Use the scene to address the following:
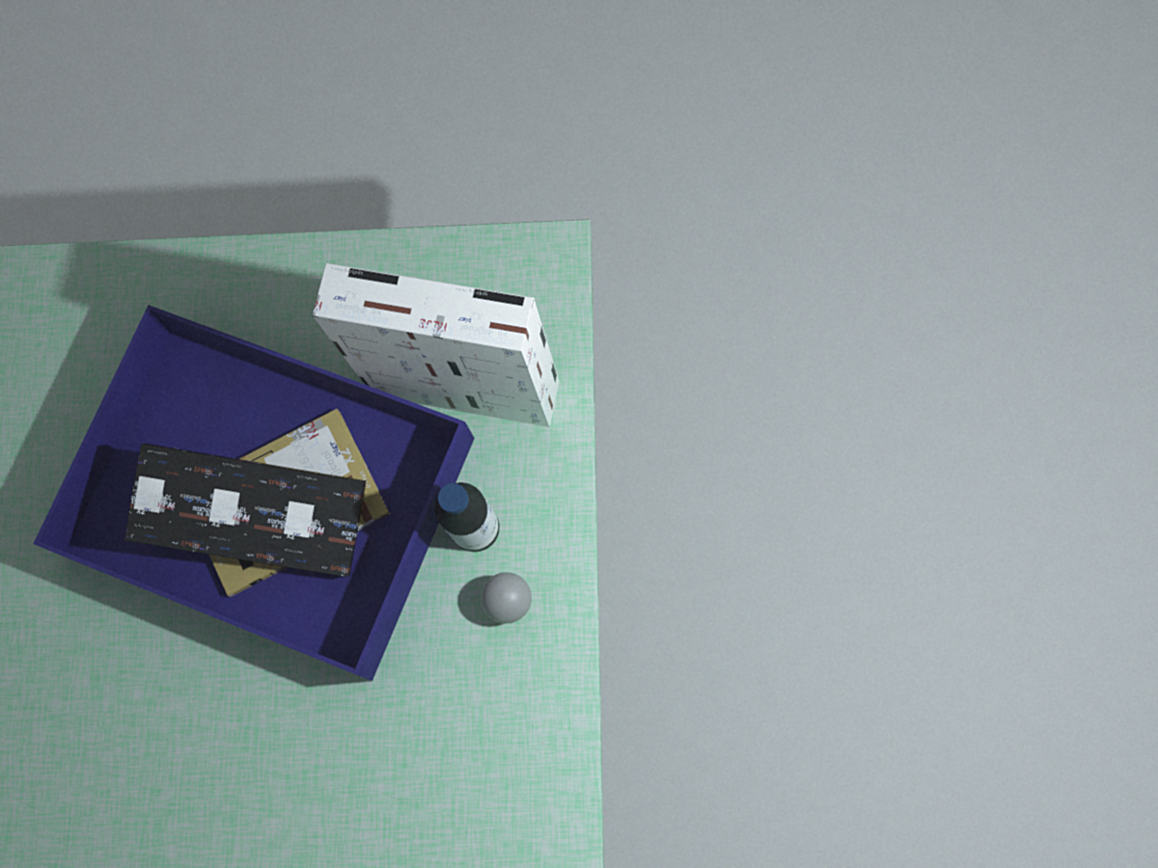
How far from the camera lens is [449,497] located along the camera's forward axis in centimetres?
152.4

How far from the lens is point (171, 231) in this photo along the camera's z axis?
254.2 cm

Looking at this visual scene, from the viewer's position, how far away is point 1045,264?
2410 mm

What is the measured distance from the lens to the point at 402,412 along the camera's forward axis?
1.703 meters

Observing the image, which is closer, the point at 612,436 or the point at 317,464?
the point at 317,464

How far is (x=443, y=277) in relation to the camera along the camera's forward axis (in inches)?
69.53

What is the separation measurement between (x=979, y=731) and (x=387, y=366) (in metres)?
1.162

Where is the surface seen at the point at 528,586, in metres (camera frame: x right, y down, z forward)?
(-0.056, 0.169, 1.629)

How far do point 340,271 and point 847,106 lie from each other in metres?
1.312

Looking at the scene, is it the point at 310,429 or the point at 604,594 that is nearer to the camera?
the point at 310,429

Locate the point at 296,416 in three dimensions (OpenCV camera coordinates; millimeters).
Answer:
(-331, -21, 1733)

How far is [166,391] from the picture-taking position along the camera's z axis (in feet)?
5.751

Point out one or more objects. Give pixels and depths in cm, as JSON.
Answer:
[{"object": "ball", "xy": [506, 597], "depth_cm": 160.6}]

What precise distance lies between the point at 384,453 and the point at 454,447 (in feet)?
0.388

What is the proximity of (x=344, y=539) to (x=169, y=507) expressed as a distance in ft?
0.641

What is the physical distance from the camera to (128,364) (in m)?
1.699

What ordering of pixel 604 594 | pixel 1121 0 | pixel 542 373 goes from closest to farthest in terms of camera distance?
pixel 542 373 → pixel 604 594 → pixel 1121 0

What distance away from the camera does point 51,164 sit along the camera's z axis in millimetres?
2592
